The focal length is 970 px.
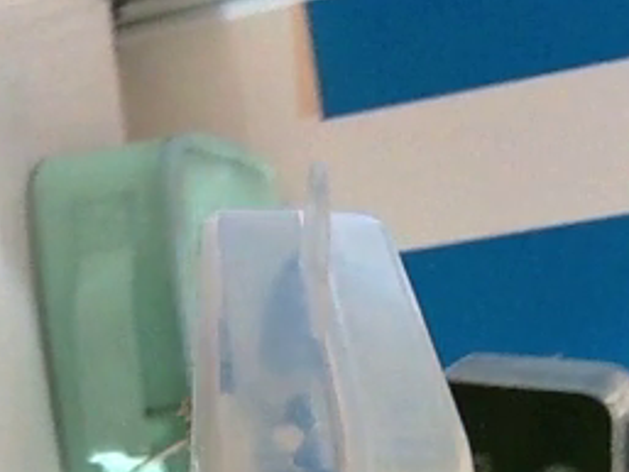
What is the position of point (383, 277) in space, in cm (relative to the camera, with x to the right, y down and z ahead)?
(0.6, 0.4, 8.6)

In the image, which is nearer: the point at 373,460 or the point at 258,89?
the point at 373,460

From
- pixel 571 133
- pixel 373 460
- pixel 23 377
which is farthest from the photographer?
pixel 571 133

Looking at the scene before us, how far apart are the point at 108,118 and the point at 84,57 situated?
0.152 feet

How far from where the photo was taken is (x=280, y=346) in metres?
0.08

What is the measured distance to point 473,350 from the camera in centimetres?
71.0

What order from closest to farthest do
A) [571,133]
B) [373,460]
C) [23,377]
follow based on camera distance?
1. [373,460]
2. [23,377]
3. [571,133]

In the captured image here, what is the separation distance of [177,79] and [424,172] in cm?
21.4

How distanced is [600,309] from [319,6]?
12.38 inches

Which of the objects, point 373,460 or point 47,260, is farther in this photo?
point 47,260

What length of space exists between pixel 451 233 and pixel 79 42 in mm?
300

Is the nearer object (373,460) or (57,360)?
(373,460)

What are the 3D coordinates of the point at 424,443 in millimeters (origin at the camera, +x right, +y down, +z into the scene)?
(8, 15, 70)

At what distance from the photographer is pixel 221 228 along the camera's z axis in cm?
9.0

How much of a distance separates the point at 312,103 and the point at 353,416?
69.0 centimetres

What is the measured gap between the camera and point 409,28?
74.0cm

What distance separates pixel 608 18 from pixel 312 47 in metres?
0.22

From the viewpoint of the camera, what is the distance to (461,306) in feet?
2.35

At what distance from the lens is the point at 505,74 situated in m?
0.72

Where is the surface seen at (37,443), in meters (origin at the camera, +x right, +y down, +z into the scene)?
(-0.146, 0.109, 0.503)

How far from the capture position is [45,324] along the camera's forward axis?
20.74 inches

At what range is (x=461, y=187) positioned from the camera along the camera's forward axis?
2.369ft

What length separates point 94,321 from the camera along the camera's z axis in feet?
1.68
